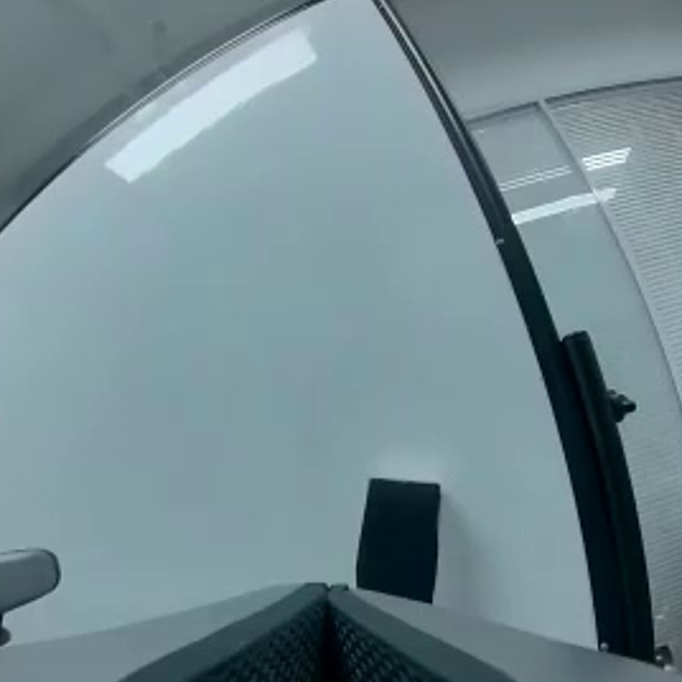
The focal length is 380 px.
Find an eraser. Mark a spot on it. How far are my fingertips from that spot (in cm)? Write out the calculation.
Where the fingertips would meet: pixel (308, 564), depth ≈ 10.7 cm
Eraser: pixel (398, 535), depth ≈ 24.8 cm
Ahead = object depth - fingertip depth = 24.8 - 10.7 = 14.1 cm
Right of the fingertips ≈ 5.2 cm
Down from the fingertips ≈ 5.0 cm
Straight-line distance = √(ahead² + right² + down²) = √(14.1² + 5.2² + 5.0²) = 15.8 cm
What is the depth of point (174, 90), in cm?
47.6
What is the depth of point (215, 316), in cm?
36.9
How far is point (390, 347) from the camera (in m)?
0.302
